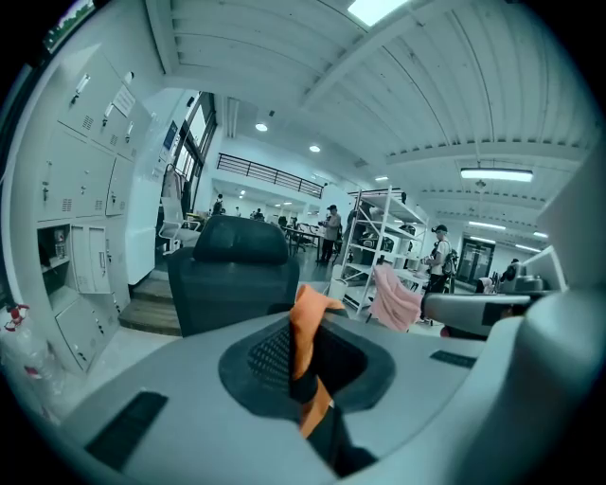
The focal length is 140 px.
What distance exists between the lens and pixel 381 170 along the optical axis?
2.530 metres

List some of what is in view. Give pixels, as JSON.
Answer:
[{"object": "orange cloth", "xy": [305, 334]}]

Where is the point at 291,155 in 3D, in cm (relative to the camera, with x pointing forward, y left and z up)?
(557.9, 47.7, 373.2)

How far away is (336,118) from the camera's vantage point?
5.741 ft

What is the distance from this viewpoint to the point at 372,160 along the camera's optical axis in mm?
2343

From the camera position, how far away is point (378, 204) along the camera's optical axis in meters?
2.381

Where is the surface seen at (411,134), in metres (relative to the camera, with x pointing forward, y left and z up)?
(1.532, -1.633, 1.637)

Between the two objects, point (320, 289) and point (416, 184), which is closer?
point (320, 289)

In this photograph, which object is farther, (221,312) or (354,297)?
(354,297)

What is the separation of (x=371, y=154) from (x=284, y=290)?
2829 millimetres

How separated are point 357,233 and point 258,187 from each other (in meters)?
4.328

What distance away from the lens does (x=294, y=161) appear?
18.522ft

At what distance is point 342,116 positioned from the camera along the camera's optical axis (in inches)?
66.23

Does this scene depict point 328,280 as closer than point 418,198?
Yes

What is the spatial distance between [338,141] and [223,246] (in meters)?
2.410

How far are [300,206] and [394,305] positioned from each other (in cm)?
504.5

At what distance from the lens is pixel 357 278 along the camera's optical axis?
9.030 ft

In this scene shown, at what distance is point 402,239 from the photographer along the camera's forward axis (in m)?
3.262
